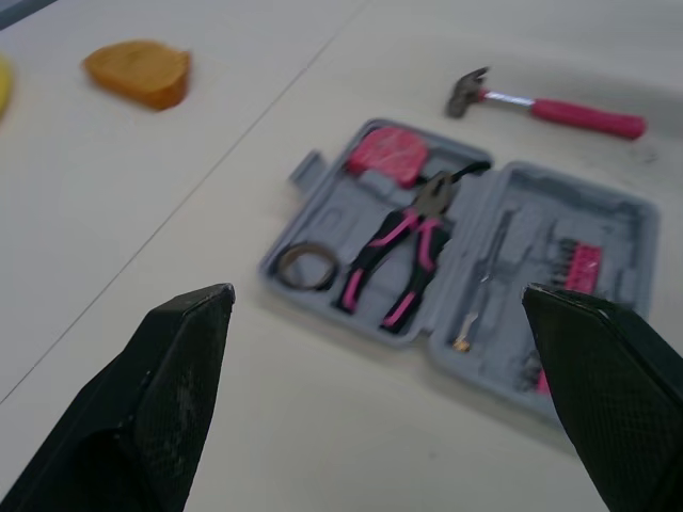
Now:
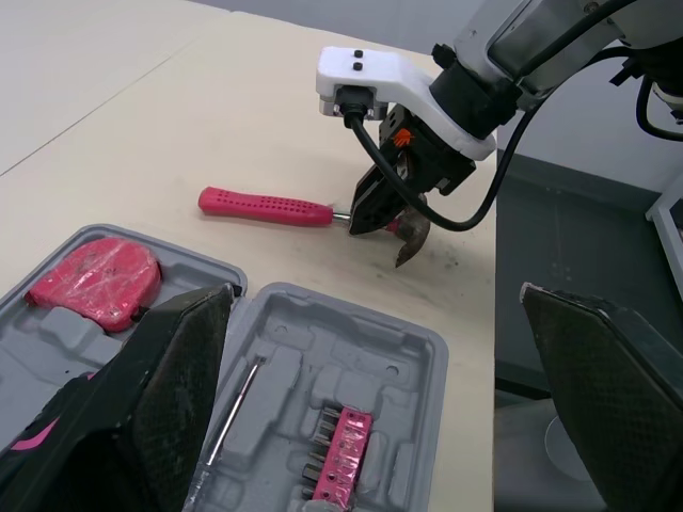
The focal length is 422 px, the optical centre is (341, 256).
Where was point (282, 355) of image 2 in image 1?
[528, 209]
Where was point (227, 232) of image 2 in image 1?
[461, 129]
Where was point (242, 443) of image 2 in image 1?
[510, 256]
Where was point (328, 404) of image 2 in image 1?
[567, 240]
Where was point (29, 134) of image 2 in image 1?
[296, 58]
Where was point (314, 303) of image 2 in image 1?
[546, 176]
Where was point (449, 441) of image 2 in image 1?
[657, 277]
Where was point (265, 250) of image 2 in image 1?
[493, 142]
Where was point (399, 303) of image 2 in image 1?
[607, 185]
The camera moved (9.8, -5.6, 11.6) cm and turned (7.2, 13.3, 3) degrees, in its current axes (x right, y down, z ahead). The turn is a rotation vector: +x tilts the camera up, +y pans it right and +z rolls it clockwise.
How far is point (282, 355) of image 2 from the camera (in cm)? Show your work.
Same point in image 1: (528, 209)
Lens distortion: small
Corrected for the turn = (528, 209) rotated by (-7.2, -13.3, -3) degrees = (418, 257)
Parallax in x = 418 - 282 = 136 px
Pixels from centre = 418 - 341 = 77 px
Depth = (focal length * move right - pixels from centre * move ahead) / parallax = (422 * 9.8 - 77 * 11.6) / 136 = (4135.6 - 893.2) / 136 = 3242.4 / 136 = 23.8 cm
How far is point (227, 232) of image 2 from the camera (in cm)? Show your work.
Same point in image 1: (461, 129)
Lens distortion: small
Corrected for the turn = (461, 129) rotated by (-7.2, -13.3, -3) degrees = (353, 185)
Parallax in x = 353 - 227 = 126 px
Pixels from centre = 353 - 341 = 12 px
Depth = (focal length * move right - pixels from centre * move ahead) / parallax = (422 * 9.8 - 12 * 11.6) / 126 = (4135.6 - 139.2) / 126 = 3996.4 / 126 = 31.7 cm
